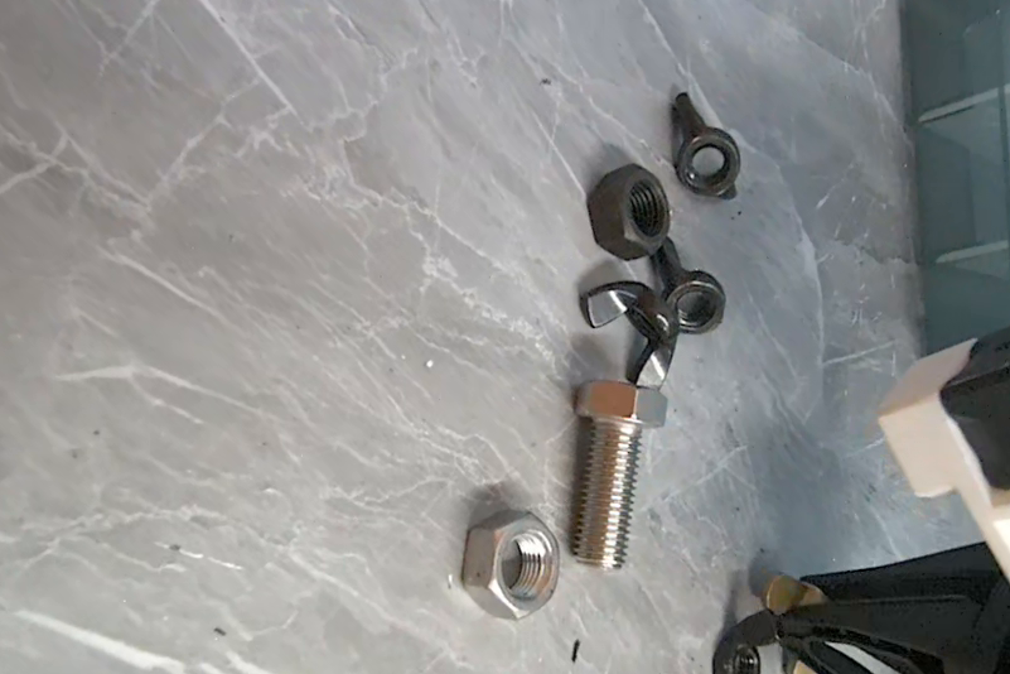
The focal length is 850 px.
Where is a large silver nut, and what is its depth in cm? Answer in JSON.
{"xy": [512, 547], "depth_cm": 22.5}
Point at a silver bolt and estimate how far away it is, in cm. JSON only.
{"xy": [622, 409], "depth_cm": 23.7}
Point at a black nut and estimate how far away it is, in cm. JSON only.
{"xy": [629, 200], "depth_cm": 25.5}
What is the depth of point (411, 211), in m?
0.217
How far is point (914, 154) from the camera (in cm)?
42.1
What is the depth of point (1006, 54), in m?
0.388
